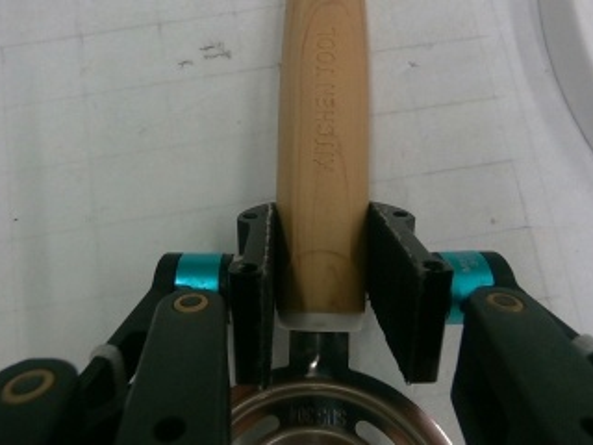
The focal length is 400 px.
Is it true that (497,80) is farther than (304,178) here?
Yes

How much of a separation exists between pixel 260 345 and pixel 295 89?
55mm

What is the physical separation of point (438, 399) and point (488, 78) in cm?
9.0

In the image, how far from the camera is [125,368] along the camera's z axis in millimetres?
64

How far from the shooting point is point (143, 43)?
0.118 m

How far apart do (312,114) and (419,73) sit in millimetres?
50

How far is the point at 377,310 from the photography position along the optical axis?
8.4 centimetres

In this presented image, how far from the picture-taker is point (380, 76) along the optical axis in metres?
0.119

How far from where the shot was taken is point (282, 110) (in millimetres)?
94

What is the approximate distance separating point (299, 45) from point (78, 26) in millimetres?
74

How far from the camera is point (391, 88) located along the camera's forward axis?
11.8 centimetres

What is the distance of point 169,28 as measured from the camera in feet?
0.390

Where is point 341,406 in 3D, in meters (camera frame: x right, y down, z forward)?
(0.009, 0.038, 0.084)

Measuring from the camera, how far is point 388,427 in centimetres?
8.4

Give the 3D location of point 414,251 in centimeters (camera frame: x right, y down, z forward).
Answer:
(2.0, 0.5, 7.1)

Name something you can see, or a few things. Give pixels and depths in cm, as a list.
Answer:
- wooden handle (319, 167): 8.6 cm

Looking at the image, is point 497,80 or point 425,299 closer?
point 425,299
